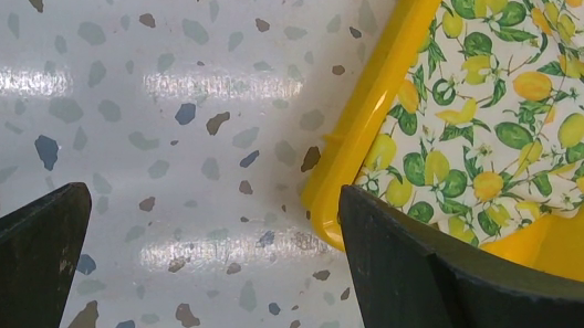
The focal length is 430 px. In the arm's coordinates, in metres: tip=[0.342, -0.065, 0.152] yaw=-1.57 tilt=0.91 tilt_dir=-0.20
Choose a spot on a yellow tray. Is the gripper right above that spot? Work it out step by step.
Yellow tray: at (551, 245)
Where the gripper would land: (169, 168)
Error right in the image: about 0.314 m
Error up in the image: about -0.069 m
Image right, in the arm's axes = (cos(yaw), sin(yaw)) = (cos(-1.57), sin(-1.57)) = (0.001, -1.000)
Image up, in the arm's axes = (-sin(yaw), cos(yaw)) = (1.000, 0.001)
Move = error right * image right + error up * image up = 0.314 * (0.001, -1.000) + (-0.069) * (1.000, 0.001) = (-0.069, -0.314) m
New position = tip + move = (0.342, -0.065) + (-0.069, -0.314) = (0.273, -0.379) m
Distance to move = sqrt((-0.069)^2 + (-0.314)^2) = 0.321 m
Lined up (within 0.02 m)? 0.321 >= 0.02, so no
